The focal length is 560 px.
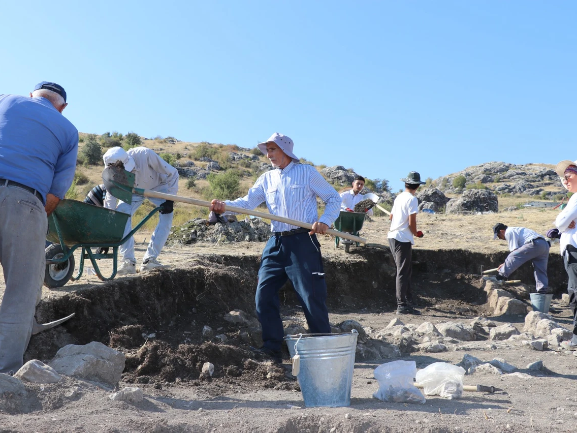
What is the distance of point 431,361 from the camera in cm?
538

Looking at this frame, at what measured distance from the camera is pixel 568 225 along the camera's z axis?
17.8ft

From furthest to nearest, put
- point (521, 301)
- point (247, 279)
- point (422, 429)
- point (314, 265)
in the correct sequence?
point (521, 301)
point (247, 279)
point (314, 265)
point (422, 429)

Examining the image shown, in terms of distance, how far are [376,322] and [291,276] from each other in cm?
376

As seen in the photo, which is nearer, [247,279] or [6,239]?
[6,239]

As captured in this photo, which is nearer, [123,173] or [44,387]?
[44,387]

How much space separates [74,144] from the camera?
3665 mm

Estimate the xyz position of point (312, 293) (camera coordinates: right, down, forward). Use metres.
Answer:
(0.19, 0.61, 4.44)

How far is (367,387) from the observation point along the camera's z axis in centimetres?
428

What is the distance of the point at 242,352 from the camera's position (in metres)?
4.65

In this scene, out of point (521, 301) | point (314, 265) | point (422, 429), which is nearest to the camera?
point (422, 429)

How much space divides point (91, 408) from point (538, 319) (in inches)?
231

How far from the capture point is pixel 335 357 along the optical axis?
3318 millimetres

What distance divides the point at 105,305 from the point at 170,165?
5.71 feet

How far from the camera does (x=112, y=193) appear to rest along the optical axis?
5.18 m

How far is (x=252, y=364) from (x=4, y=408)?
208cm

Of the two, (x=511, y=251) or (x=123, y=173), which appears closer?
(x=123, y=173)

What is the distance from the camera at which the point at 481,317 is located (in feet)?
26.9

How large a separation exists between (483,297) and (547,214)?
34.5ft

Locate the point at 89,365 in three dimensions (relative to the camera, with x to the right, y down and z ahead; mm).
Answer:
(-1228, 915, 3402)

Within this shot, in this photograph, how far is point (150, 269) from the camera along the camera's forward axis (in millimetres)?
6377

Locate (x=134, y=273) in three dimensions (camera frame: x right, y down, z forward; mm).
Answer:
(-1764, 648, 6333)

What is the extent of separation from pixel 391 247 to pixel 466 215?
1020cm
